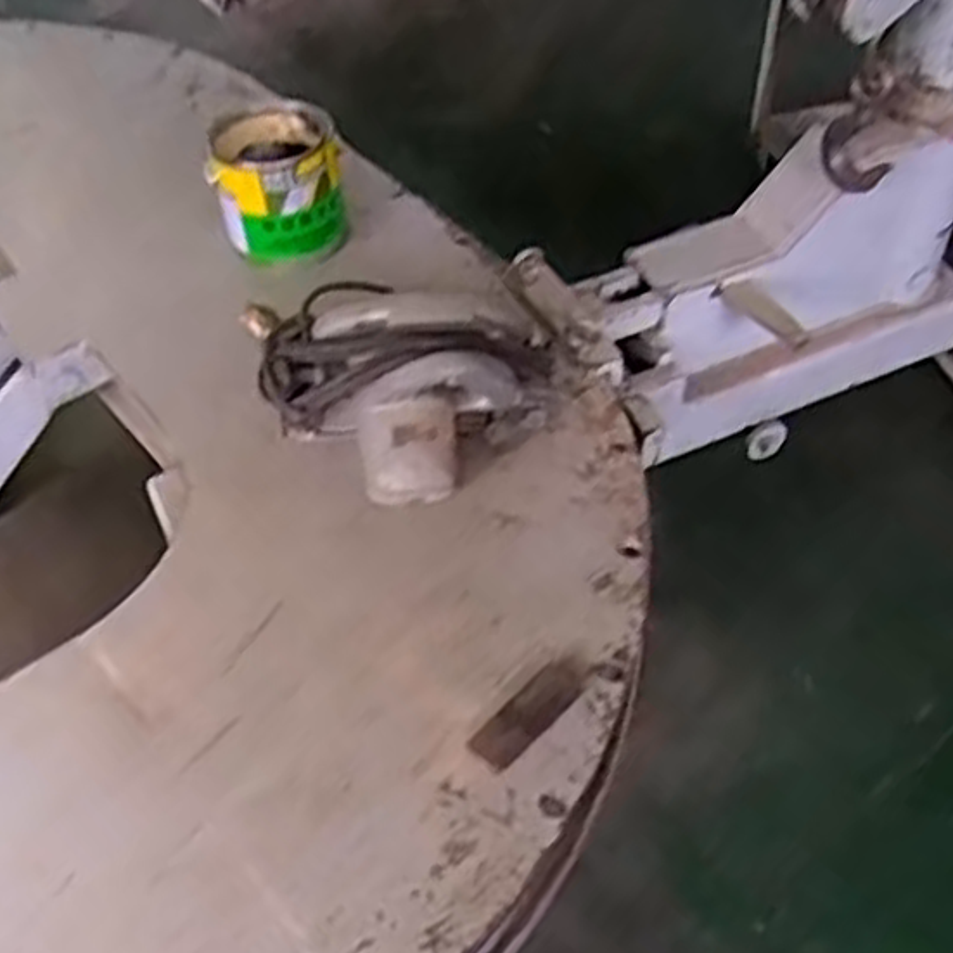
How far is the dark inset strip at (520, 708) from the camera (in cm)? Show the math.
Edges: (482, 759), (579, 661)
True size: about 12.7 cm
Size in pixels = sqrt((579 - 482)^2 + (759 - 661)^2) = 138 px
Focal length: about 1120 px
Distance = focal length * true size / size in pixels = 1120 * 12.7 / 138 = 103.1 cm
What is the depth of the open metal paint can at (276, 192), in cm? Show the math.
Edges: (276, 100), (276, 263)
True size: about 21.6 cm
Size in pixels = 263 - 100 = 163 px
Distance = focal length * true size / size in pixels = 1120 * 21.6 / 163 = 148.4 cm
